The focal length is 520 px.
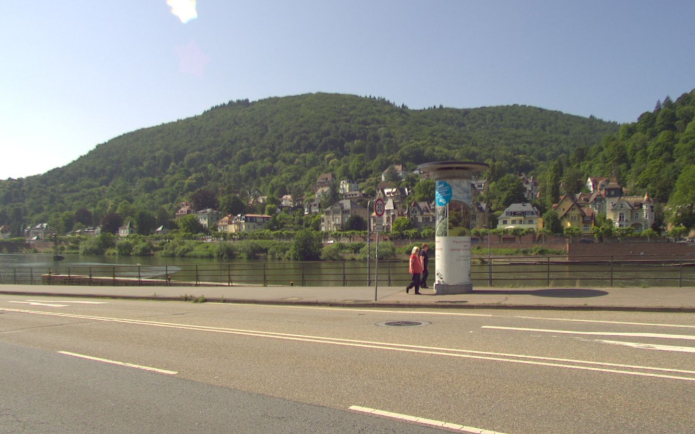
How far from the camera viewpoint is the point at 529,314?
1305cm

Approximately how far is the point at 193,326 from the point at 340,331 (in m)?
3.66

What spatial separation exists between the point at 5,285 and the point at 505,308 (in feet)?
109

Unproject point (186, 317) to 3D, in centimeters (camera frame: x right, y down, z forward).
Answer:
(-437, 265, 1396)

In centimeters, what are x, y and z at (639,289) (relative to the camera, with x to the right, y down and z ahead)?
(910, 219, 1614)

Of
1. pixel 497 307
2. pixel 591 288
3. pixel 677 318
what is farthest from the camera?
pixel 591 288

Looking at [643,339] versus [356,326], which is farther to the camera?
[356,326]

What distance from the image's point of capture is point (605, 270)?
1772cm

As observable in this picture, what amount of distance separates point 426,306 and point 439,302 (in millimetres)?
453

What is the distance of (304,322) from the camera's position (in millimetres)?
12289

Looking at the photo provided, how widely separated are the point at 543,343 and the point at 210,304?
12810mm

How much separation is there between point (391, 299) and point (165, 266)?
13993mm

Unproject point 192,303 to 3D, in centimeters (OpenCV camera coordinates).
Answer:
(-569, 311, 1899)

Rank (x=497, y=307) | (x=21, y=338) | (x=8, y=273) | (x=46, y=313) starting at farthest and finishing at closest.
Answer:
(x=8, y=273) → (x=46, y=313) → (x=497, y=307) → (x=21, y=338)

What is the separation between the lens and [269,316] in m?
13.6

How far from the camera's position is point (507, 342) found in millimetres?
8884

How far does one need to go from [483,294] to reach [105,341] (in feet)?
37.0

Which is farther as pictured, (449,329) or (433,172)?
(433,172)

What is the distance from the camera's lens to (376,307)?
1571 cm

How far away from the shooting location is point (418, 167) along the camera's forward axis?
17.8m

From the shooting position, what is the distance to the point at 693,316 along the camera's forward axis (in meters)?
11.9

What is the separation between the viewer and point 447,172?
1734 cm

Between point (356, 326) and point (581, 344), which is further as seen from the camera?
point (356, 326)
